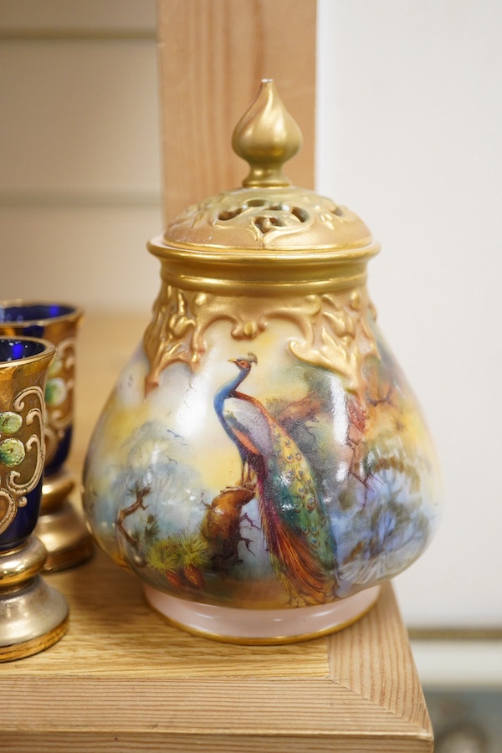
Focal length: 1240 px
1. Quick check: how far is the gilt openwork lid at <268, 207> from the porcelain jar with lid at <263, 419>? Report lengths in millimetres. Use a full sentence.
The vector from the gilt openwork lid at <268, 207> to the porcelain jar with lid at <263, 419> has a length of 73 mm.
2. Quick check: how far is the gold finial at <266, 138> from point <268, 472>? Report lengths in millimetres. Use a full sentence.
The vector from the gold finial at <266, 138> to point <268, 472> has a length of 115 mm.
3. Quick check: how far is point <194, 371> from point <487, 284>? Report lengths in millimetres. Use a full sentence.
The vector from point <194, 371> to point <487, 284> has a length of 205 mm.
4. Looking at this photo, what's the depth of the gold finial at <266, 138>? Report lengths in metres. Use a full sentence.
The gold finial at <266, 138> lies at roughly 0.423 m from the camera.
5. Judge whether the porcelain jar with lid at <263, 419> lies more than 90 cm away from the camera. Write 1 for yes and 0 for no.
0
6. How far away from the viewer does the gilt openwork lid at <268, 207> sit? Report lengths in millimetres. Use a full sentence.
The range from the camera to the gilt openwork lid at <268, 207> is 417 mm.
